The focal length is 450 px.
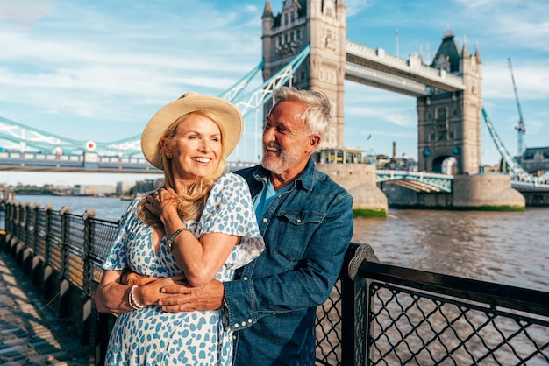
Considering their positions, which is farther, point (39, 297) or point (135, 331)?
point (39, 297)

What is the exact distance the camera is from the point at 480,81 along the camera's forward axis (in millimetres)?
53188

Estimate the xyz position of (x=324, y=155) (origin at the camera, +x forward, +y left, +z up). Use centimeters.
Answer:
(3453, -384, 214)

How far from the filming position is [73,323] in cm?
441

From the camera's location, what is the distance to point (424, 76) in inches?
1813

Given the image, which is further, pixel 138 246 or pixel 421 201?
pixel 421 201

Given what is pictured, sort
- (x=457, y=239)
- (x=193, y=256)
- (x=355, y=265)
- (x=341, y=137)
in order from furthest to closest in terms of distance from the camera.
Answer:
(x=341, y=137), (x=457, y=239), (x=355, y=265), (x=193, y=256)

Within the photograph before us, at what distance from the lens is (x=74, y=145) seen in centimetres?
3256

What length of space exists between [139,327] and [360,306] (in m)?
0.82

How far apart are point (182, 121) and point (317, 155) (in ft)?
111

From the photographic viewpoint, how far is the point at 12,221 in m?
9.02

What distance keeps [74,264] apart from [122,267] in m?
4.01

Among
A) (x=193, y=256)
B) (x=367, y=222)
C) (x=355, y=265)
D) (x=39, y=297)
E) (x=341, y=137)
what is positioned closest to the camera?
(x=193, y=256)

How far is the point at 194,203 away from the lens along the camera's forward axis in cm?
151

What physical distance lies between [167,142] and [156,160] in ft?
0.70

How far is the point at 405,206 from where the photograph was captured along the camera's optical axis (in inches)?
1690

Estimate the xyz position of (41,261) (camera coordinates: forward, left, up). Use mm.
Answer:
(6043, 3159, -1065)

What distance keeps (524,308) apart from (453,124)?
5314cm

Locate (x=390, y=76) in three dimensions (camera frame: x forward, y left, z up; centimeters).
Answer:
(4488, -1171, 1074)

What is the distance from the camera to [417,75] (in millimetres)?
45781

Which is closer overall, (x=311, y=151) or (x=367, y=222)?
(x=311, y=151)

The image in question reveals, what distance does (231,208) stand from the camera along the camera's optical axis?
1.42 m

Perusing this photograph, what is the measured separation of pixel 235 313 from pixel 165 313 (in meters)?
0.22
